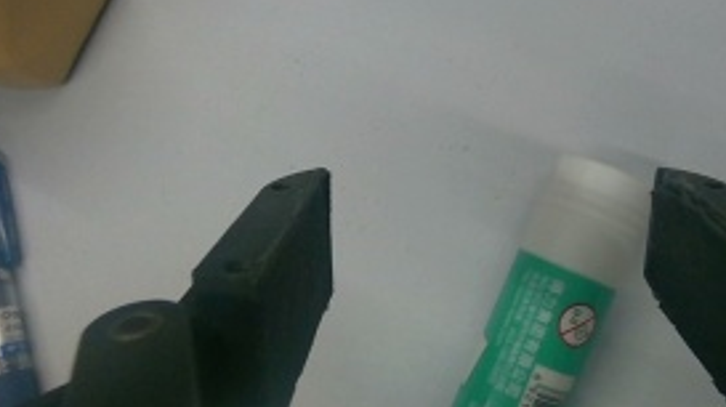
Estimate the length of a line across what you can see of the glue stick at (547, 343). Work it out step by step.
Physical span ≈ 2.2 cm
Edges: (490, 320), (583, 358)
Span in pixels = √((583 − 490)² + (358 − 320)²) = 100 px
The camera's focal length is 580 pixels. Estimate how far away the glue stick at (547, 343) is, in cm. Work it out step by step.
Distance = focal length × physical span ÷ span in pixels = 580 × 2.2 ÷ 100 = 12.8 cm
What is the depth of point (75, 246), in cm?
19.8
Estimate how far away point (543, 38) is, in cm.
16.2
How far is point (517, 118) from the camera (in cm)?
16.1
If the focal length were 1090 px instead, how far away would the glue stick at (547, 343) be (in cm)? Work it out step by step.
Distance = focal length × physical span ÷ span in pixels = 1090 × 2.2 ÷ 100 = 24.0 cm
